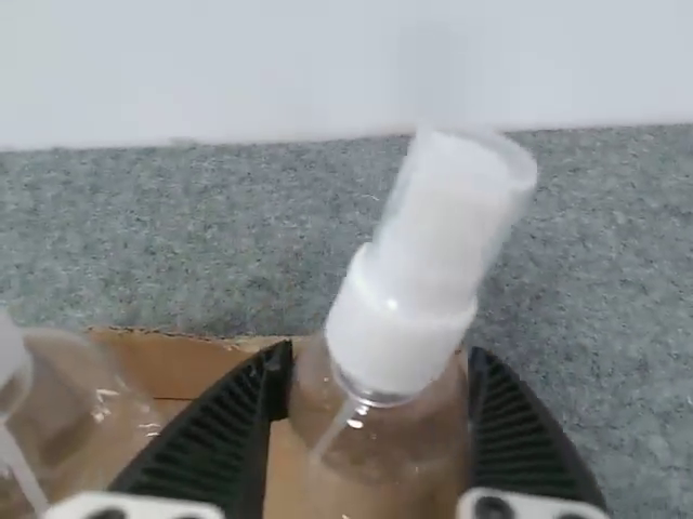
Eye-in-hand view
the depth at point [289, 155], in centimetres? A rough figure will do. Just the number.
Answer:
40
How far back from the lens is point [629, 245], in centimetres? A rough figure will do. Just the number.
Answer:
30
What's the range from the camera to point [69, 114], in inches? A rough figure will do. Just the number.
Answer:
16
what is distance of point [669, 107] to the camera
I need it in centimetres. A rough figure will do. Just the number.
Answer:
40
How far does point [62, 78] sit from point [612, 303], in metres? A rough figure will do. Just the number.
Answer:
0.42
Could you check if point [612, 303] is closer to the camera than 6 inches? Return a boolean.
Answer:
false
